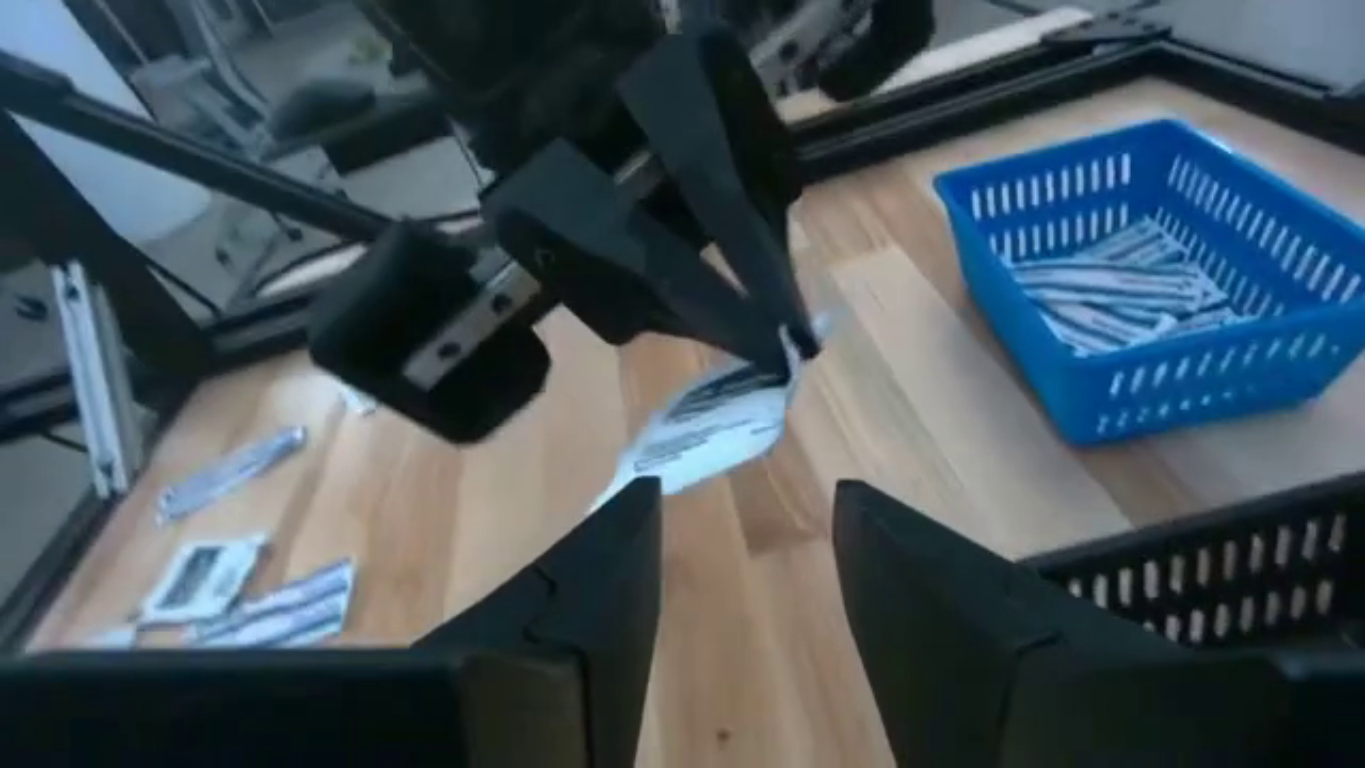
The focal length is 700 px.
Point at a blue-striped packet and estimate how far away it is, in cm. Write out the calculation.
Position in the image: (220, 478)
Edges: (159, 511), (305, 435)
Size in the image = sqrt((305 - 159)**2 + (511 - 435)**2) = 165 px
Actual size ~ 9.2 cm
Depth = focal length * actual size / size in the image = 700 * 9.2 / 165 = 39.0 cm
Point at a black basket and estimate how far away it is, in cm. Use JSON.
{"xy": [1240, 577], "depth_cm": 18.5}
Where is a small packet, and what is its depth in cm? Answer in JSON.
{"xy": [201, 583], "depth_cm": 34.5}
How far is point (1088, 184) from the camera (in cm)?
33.8
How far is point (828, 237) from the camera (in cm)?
43.3
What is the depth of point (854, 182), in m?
0.48
